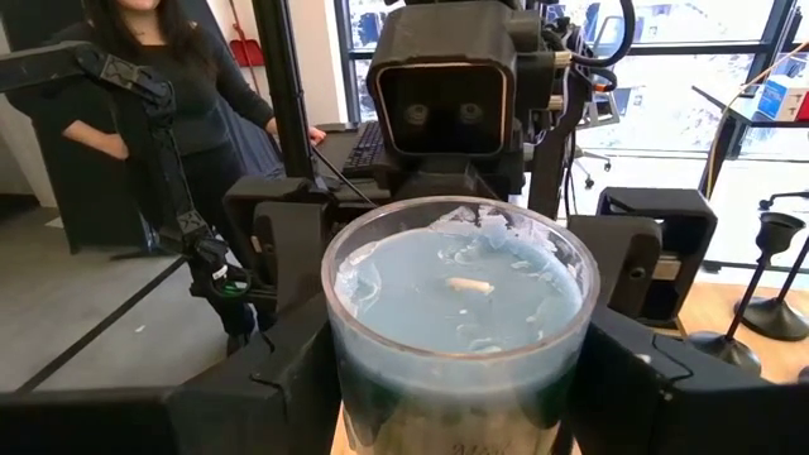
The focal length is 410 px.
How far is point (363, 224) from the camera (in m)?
0.09
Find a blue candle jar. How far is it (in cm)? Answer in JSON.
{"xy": [462, 279], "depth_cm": 8.2}
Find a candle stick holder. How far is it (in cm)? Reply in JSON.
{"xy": [779, 228], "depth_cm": 35.6}
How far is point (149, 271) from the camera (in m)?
2.40
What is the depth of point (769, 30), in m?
2.86
